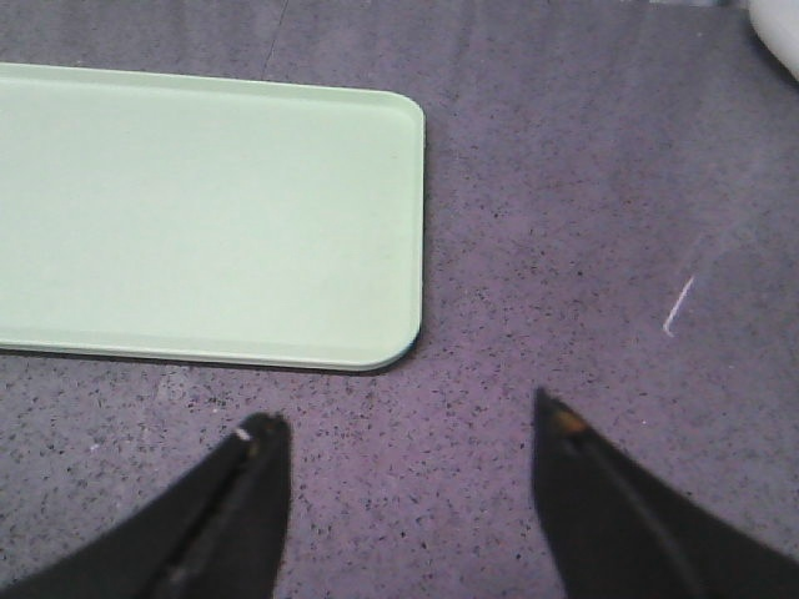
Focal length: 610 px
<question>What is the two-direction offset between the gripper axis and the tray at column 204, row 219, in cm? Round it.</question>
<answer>The gripper should go 13 centimeters left and 3 centimeters down.</answer>
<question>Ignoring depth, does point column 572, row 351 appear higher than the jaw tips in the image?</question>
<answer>Yes.</answer>
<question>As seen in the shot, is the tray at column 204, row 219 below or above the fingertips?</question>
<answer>In the shot, the tray at column 204, row 219 is above the fingertips.</answer>
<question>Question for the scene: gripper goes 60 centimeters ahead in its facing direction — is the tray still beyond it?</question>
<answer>no</answer>
